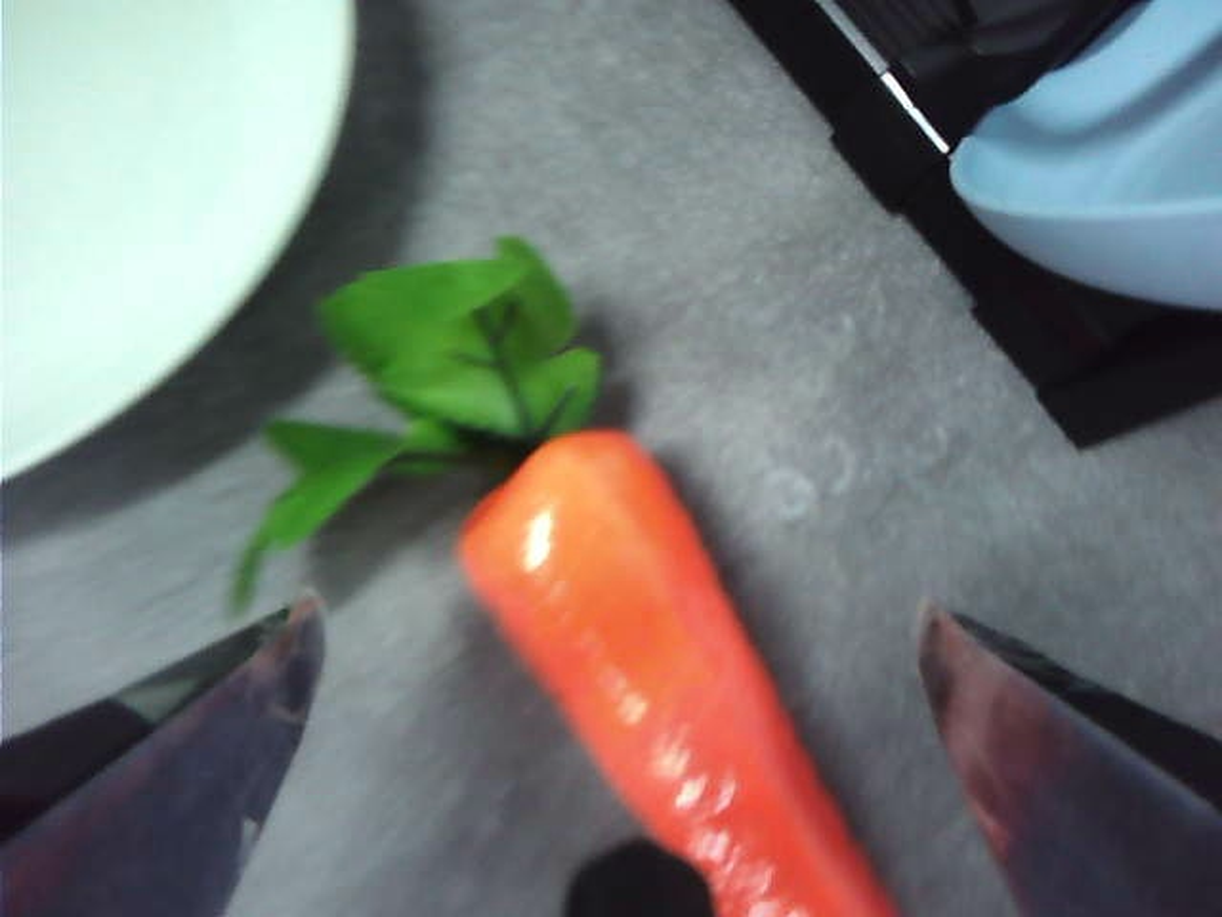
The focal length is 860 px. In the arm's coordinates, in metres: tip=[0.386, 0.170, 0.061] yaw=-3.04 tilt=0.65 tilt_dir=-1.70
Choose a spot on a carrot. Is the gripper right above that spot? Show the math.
Carrot: pixel (640, 669)
Where the gripper would land: (614, 626)
Offset right in the picture ≈ 0.005 m
Offset up in the picture ≈ -0.007 m
Picture right, in the arm's axes = (cos(yaw), sin(yaw)) = (cos(-3.04), sin(-3.04)) = (-0.995, -0.101)
Picture up, in the arm's axes = (-sin(yaw), cos(yaw)) = (0.101, -0.995)
Move = offset right × picture right + offset up × picture up = 0.005 × (-0.995, -0.101) + (-0.007) × (0.101, -0.995) = (-0.006, 0.006) m
New position = tip + move = (0.386, 0.170) + (-0.006, 0.006) = (0.380, 0.176) m
Distance to move = √((-0.006)² + 0.006²) = 0.008 m
Lined up (within 0.02 m)? 0.008 < 0.02, so yes
